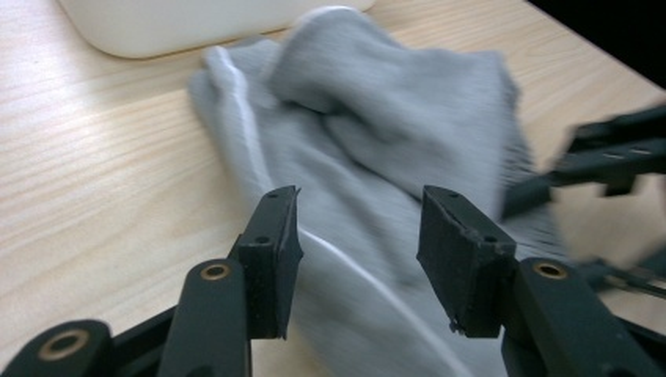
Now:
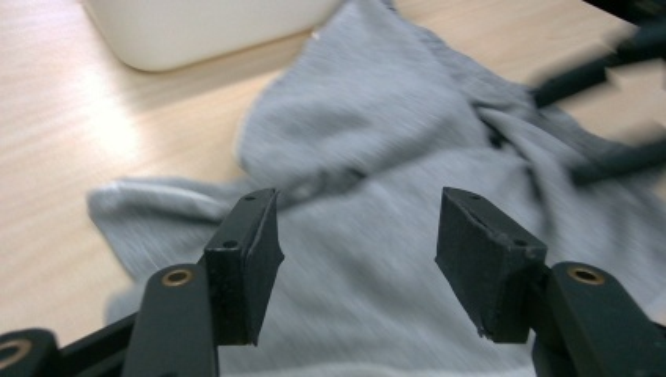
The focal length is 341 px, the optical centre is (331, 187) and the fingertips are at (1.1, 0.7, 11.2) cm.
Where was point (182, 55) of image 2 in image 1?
[161, 42]
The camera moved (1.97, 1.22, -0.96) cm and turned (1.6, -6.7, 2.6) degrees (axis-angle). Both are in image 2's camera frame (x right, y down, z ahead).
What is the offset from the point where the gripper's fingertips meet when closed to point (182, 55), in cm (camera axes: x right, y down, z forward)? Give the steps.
Match in image 1: (161, 42)
Lens distortion: small
Corrected for the turn = (161, 42) rotated by (-1.6, 6.7, -2.6) degrees = (204, 66)
Shift in x = 204 - 182 = 22 px
Pixels from centre = 204 - 331 = -127 px
Depth = (focal length * move right - pixels from centre * move ahead) / shift = (341 * 1.97 - (-127) * (-0.96)) / 22 = (671.77 - 121.92) / 22 = 549.85 / 22 = 25.0 cm
Right of the camera = (x - centre x) * depth / focal length = (182 - 331) * 25.0 / 341 = -10.9 cm
Down from the camera = (y - centre y) * depth / focal length = (55 - 187) * 25.0 / 341 = -9.7 cm
Offset = (right, down, depth) - fingertips = (-10.9, -9.7, 25.0) - (1.1, 0.7, 11.2) = (-12.0, -10.4, 13.8) cm
Would closing now pinch that exact spot? no
